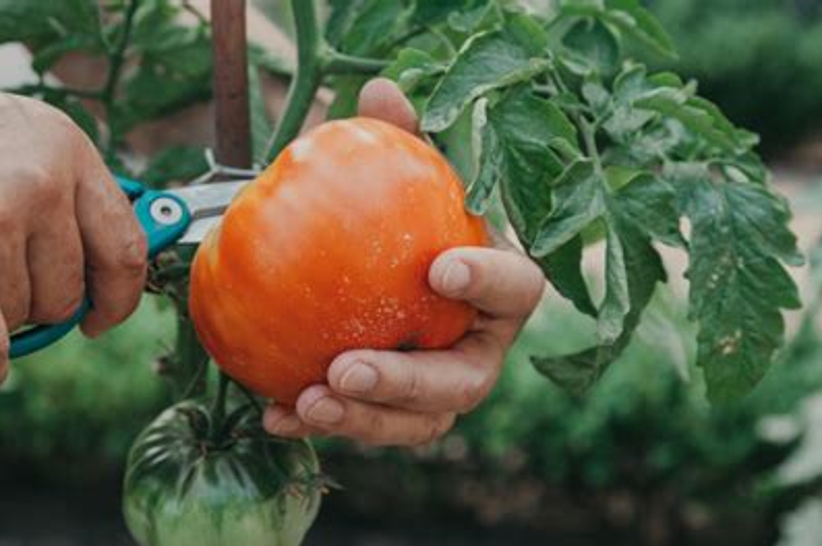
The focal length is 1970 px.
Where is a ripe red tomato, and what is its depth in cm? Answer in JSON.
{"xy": [332, 257], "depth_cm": 67.2}
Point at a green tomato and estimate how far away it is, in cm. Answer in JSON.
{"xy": [218, 499], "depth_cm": 75.2}
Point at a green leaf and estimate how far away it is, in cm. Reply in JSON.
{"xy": [738, 280], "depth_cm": 72.5}
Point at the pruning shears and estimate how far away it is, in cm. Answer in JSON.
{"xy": [154, 222], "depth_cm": 74.3}
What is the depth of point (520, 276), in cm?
69.7
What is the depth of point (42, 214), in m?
0.667
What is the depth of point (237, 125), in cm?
75.9
